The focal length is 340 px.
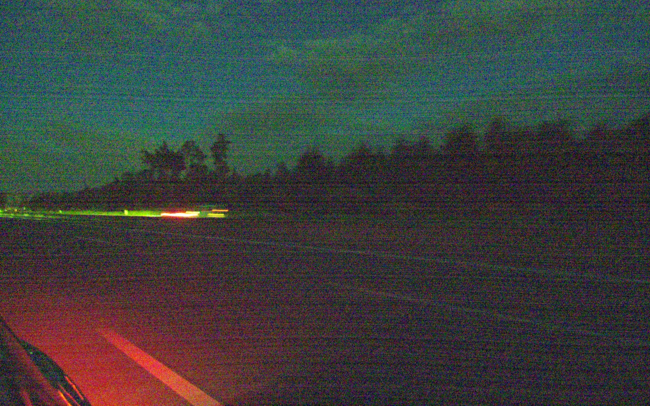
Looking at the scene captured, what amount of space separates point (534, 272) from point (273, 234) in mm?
10158

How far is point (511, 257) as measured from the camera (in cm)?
853

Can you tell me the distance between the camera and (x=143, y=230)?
22.6 metres

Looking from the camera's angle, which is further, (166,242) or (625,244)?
(166,242)

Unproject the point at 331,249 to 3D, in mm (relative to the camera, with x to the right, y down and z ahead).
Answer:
(399, 1521, 11165)

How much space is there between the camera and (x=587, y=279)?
20.5ft

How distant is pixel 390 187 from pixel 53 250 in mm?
51098

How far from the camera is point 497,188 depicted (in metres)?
52.0

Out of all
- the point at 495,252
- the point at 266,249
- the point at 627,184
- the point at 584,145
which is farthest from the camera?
the point at 584,145

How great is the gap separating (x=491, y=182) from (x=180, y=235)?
42636mm

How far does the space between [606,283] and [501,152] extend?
161 feet

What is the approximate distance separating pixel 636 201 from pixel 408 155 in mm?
33060

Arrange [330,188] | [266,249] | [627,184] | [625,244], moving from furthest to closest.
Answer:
[330,188] → [627,184] → [266,249] → [625,244]

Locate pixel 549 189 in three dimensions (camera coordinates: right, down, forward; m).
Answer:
(30.44, -1.57, 44.74)

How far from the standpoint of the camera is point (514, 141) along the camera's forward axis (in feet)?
152

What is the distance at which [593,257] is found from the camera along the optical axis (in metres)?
7.54

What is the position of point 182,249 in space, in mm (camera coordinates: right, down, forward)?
(-4808, 1622, 11798)

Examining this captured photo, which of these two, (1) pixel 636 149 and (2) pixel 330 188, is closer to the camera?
(1) pixel 636 149

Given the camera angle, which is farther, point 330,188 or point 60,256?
point 330,188

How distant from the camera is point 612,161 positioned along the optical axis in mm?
37248

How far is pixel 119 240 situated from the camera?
613 inches

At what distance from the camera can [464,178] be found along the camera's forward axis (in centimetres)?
4933

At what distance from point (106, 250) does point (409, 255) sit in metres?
10.6
